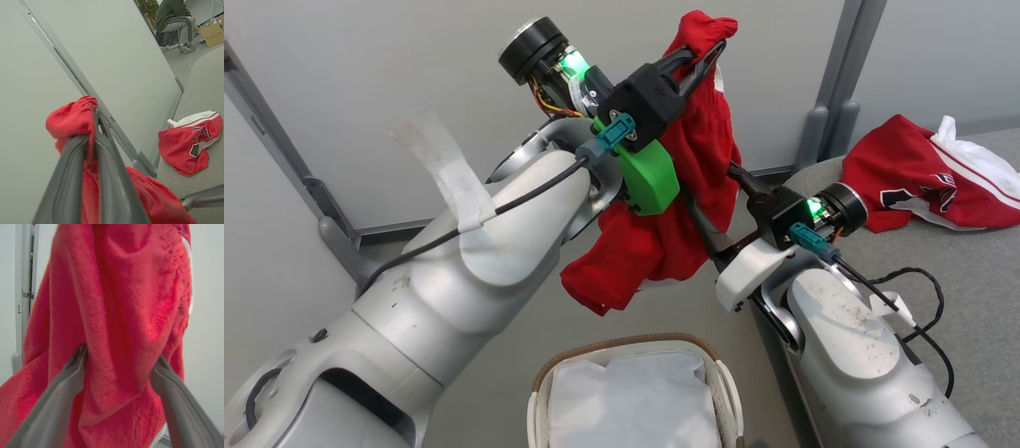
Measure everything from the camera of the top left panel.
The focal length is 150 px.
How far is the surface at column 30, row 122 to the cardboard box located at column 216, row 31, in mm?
About 2635 mm apart.
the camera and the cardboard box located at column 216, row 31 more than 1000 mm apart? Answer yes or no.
Yes.
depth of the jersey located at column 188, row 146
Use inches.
It's roughly 19.6 in from the lens.
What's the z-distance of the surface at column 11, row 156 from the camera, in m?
Roughly 0.422 m.
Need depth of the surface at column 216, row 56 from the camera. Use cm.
About 100.9 cm from the camera.
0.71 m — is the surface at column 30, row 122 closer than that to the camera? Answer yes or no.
Yes.
